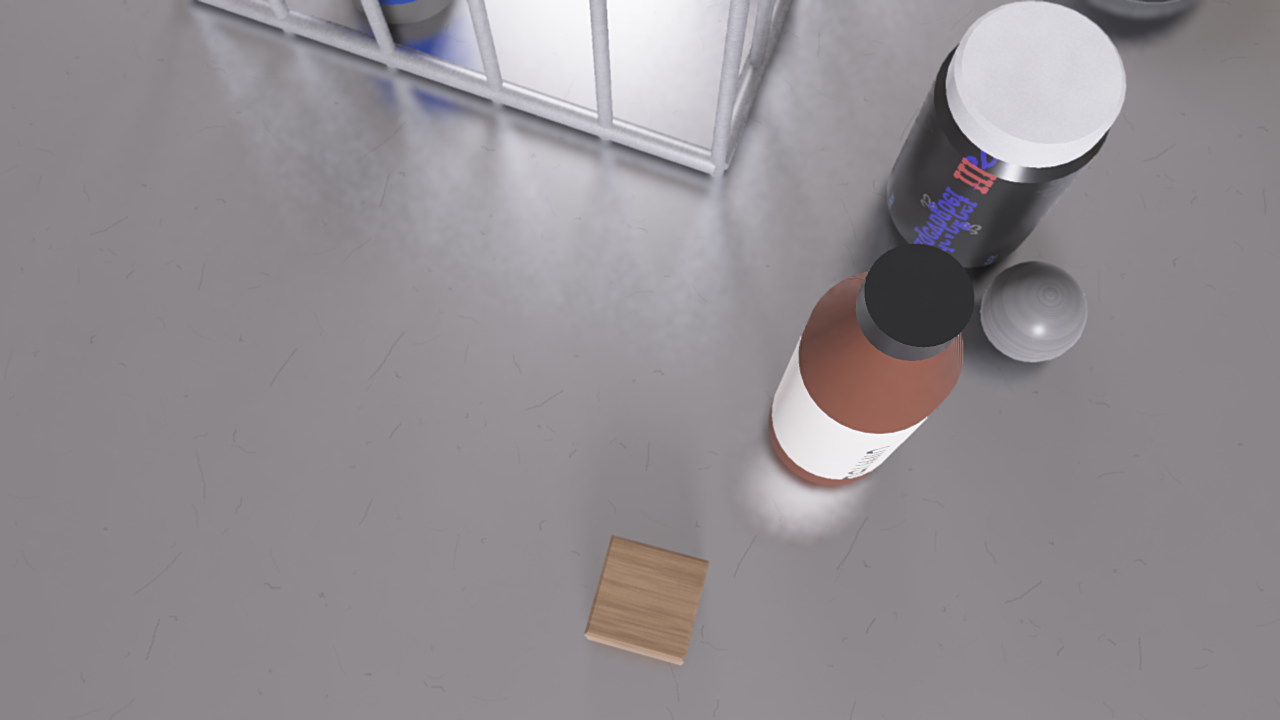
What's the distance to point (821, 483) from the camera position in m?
It's about 0.449 m away.
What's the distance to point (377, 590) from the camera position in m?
It's about 0.439 m away.
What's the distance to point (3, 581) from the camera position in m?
It's about 0.440 m away.
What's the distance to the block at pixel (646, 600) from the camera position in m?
It's about 0.402 m away.
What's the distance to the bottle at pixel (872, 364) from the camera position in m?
It's about 0.329 m away.
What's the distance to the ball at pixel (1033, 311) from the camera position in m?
It's about 0.431 m away.
